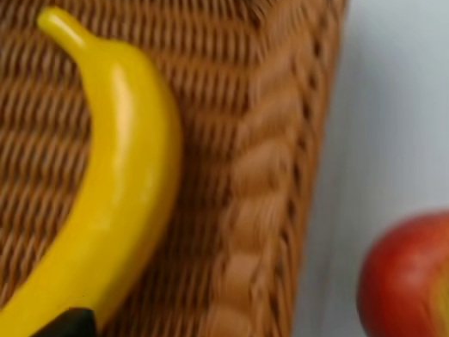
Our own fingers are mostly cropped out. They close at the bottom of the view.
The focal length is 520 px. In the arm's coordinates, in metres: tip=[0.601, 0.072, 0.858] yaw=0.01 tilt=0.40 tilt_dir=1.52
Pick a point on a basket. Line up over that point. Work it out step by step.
Basket: pixel (243, 49)
Where the gripper would land: (283, 282)
Error right in the image: about -0.015 m
Error up in the image: about 0.104 m
Image right, in the arm's axes = (cos(yaw), sin(yaw)) = (cos(0.01), sin(0.01)) = (1.000, 0.010)
Image up, in the arm's axes = (-sin(yaw), cos(yaw)) = (-0.010, 1.000)
Move = error right * image right + error up * image up = -0.015 * (1.000, 0.010) + 0.104 * (-0.010, 1.000) = (-0.016, 0.104) m
Goal = tip + move = (0.601, 0.072) + (-0.016, 0.104) = (0.585, 0.176) m
Distance to move = sqrt((-0.016)^2 + 0.104^2) = 0.105 m
Lined up to begin with (within 0.02 m)? 0.105 >= 0.02, so no
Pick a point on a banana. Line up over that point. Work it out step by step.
Banana: pixel (101, 248)
Where the gripper would land: (283, 282)
Error right in the image: about -0.071 m
Error up in the image: about 0.009 m
Image right, in the arm's axes = (cos(yaw), sin(yaw)) = (cos(0.01), sin(0.01)) = (1.000, 0.010)
Image up, in the arm's axes = (-sin(yaw), cos(yaw)) = (-0.010, 1.000)
Move = error right * image right + error up * image up = -0.071 * (1.000, 0.010) + 0.009 * (-0.010, 1.000) = (-0.071, 0.008) m
Goal = tip + move = (0.601, 0.072) + (-0.071, 0.008) = (0.530, 0.080) m
Distance to move = sqrt((-0.071)^2 + 0.008^2) = 0.071 m
Lined up to begin with (within 0.02 m)? 0.071 >= 0.02, so no
